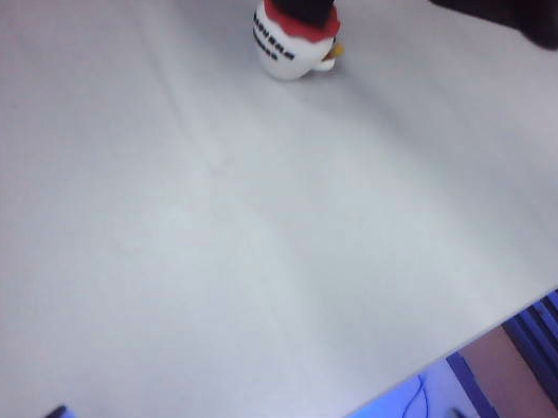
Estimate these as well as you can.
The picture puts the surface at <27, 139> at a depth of 0.25m.
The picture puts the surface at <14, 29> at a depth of 0.28m.
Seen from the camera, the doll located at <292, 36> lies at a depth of 0.29m.
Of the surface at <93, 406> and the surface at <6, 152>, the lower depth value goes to the surface at <93, 406>.
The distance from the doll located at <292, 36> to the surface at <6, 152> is 0.17m.
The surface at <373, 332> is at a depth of 0.25m.
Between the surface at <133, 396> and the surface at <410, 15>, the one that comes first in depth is the surface at <133, 396>.
